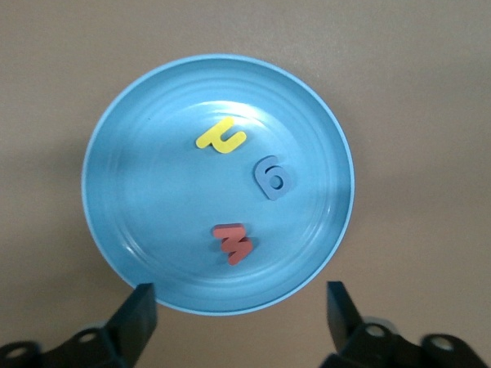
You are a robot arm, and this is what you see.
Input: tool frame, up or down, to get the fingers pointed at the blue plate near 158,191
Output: up
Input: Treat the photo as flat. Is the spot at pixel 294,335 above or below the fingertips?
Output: below
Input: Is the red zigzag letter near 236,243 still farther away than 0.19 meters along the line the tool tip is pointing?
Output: no
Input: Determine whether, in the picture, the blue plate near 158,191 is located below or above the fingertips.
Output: above
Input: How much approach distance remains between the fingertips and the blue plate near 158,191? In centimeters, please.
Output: roughly 8.6 centimeters
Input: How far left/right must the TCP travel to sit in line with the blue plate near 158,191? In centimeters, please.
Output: left 6.9 centimeters
